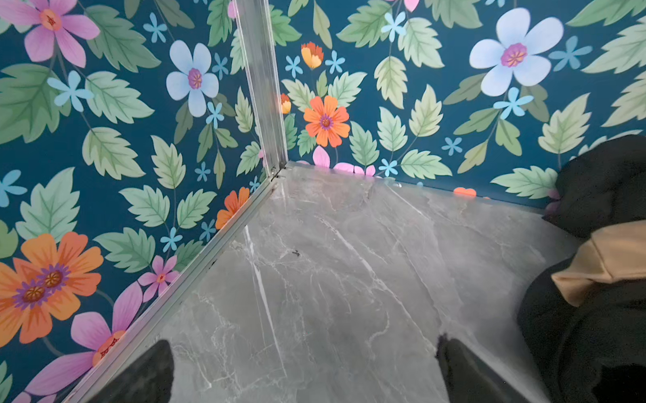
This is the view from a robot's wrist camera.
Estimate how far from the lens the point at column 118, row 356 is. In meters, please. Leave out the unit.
0.272

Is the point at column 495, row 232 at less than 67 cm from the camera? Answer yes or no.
Yes

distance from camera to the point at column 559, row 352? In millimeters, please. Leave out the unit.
198

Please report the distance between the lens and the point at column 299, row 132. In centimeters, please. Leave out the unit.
50.5

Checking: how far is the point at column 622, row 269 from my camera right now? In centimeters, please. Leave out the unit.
20.6

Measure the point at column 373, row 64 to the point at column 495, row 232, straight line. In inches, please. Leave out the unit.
10.7

